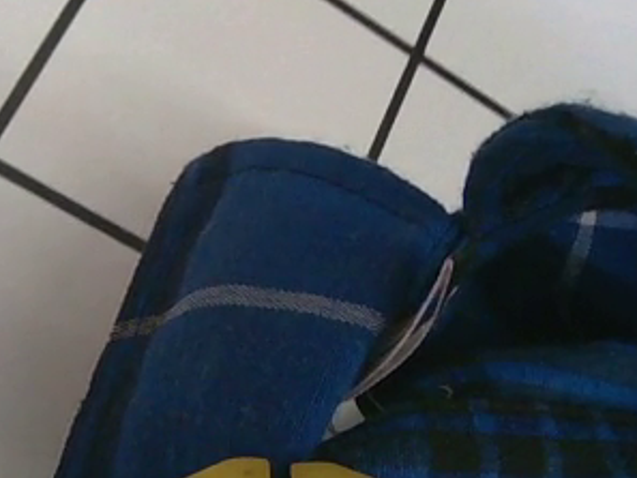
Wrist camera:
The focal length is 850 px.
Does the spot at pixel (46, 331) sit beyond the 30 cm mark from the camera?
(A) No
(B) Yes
A
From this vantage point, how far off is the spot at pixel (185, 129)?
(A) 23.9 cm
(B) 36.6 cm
A
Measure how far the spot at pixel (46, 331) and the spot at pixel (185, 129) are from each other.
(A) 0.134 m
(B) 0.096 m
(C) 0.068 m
C
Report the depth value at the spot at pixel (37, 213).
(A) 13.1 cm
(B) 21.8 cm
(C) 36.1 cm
B
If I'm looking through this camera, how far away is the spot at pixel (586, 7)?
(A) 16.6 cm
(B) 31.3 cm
B
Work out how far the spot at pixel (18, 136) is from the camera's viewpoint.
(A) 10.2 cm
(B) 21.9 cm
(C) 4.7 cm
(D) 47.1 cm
B
